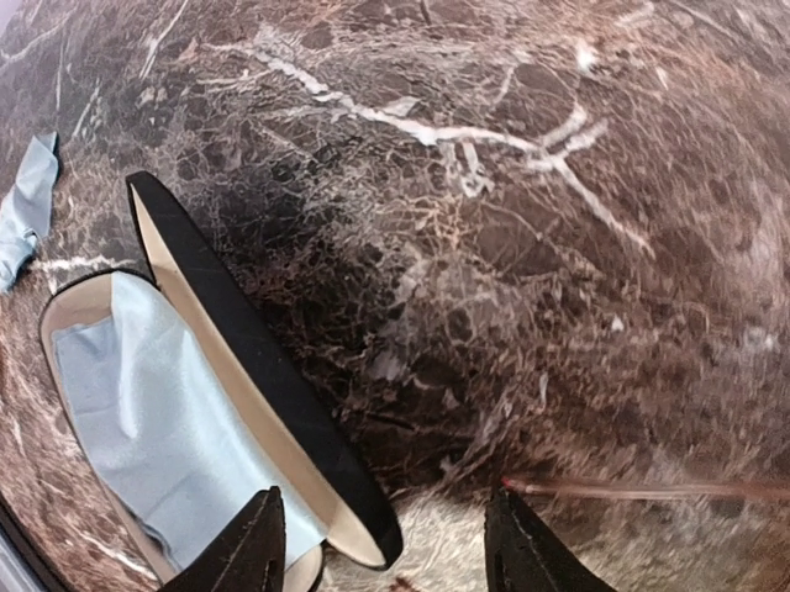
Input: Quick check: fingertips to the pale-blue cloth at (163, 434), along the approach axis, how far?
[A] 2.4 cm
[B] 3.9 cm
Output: [B] 3.9 cm
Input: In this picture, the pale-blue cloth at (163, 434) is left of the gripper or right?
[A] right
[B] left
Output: [B] left
